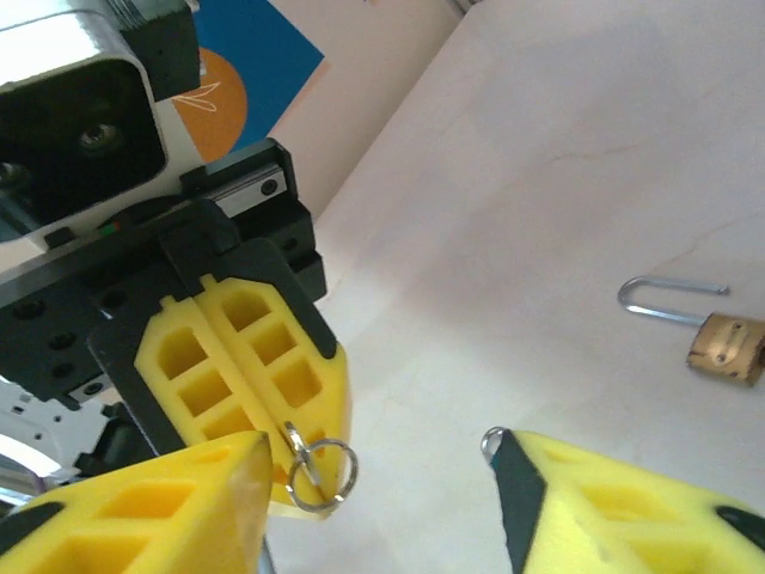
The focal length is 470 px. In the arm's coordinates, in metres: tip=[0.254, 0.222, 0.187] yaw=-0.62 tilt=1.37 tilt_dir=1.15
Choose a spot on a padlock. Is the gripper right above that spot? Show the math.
Padlock: pixel (721, 344)
Spot straight below the gripper: below the picture
Offset right in the picture ≈ 0.058 m
Offset up in the picture ≈ 0.093 m
Picture right, in the arm's axes = (cos(yaw), sin(yaw)) = (cos(-0.62), sin(-0.62)) = (0.814, -0.581)
Picture up, in the arm's axes = (-sin(yaw), cos(yaw)) = (0.581, 0.814)
Move = offset right × picture right + offset up × picture up = 0.058 × (0.814, -0.581) + 0.093 × (0.581, 0.814) = (0.101, 0.042) m
Target = tip + move = (0.254, 0.222) + (0.101, 0.042) = (0.355, 0.264) m
Distance to move = √(0.101² + 0.042²) = 0.109 m
Lined up (within 0.02 m)? 0.109 ≥ 0.02, so no
